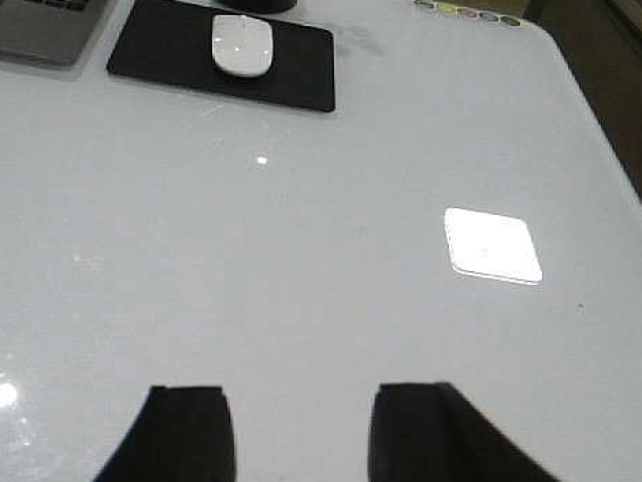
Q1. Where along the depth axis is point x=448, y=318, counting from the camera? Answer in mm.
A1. Approx. 464 millimeters.

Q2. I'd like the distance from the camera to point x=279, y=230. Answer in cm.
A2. Approx. 49.1 centimeters.

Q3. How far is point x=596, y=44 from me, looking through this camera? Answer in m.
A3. Approx. 1.383 meters.

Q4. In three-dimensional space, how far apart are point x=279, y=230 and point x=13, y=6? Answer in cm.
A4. Approx. 35.3 centimeters.

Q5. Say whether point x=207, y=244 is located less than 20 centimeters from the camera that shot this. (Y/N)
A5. N.

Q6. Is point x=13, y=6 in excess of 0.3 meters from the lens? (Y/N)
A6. Y.

